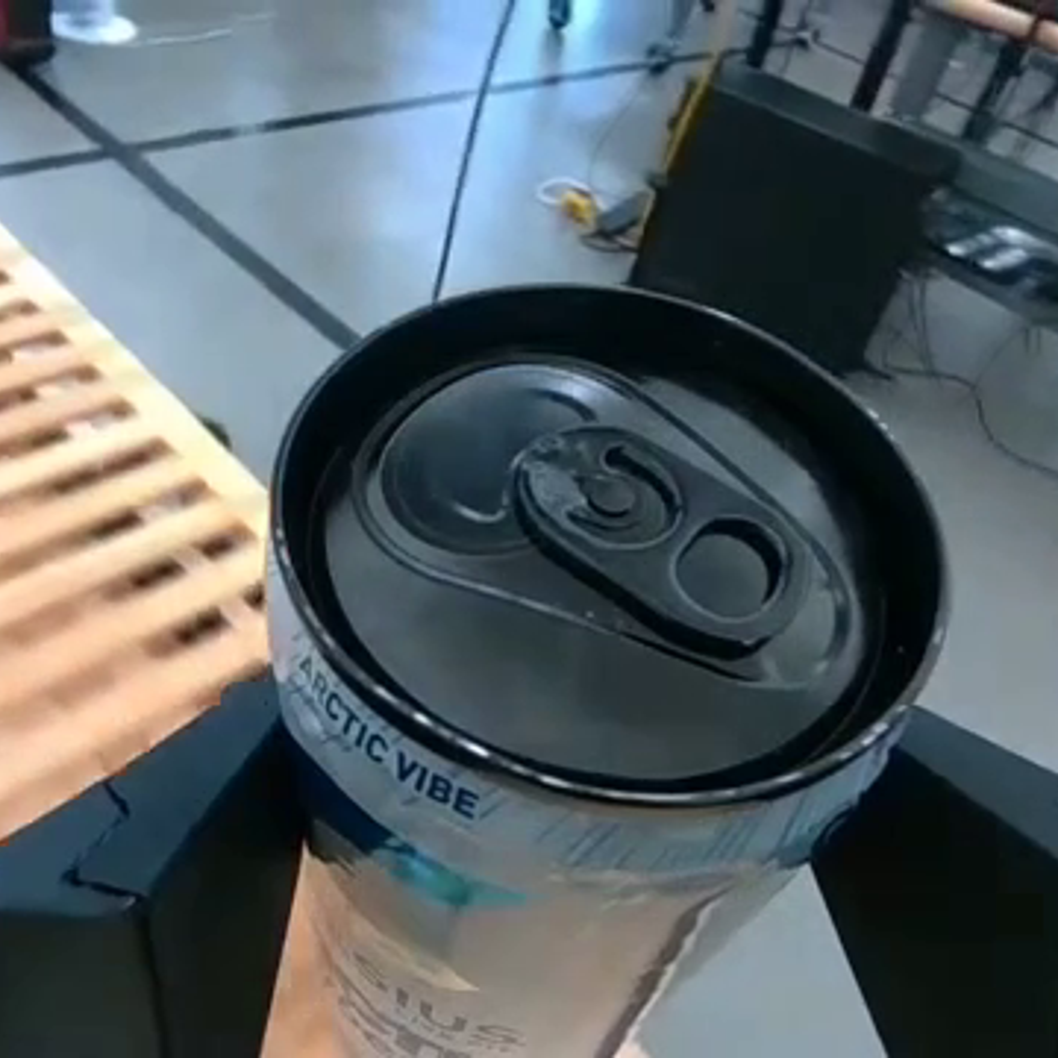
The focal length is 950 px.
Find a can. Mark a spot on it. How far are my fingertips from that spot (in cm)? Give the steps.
Where the fingertips would meet: pixel (561, 696), depth ~ 10.9 cm
Can: pixel (612, 583), depth ~ 7.1 cm
Forward = object depth - fingertip depth = 7.1 - 10.9 = -3.8 cm
Right of the fingertips ~ 0.0 cm
Down from the fingertips ~ -1.5 cm
Total distance = sqrt(forward**2 + right**2 + down**2) = sqrt((-3.8)**2 + 0.0**2 + (-1.5)**2) = 4.1 cm
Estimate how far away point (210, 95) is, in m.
3.029
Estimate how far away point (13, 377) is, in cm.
36.5
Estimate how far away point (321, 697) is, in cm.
7.1
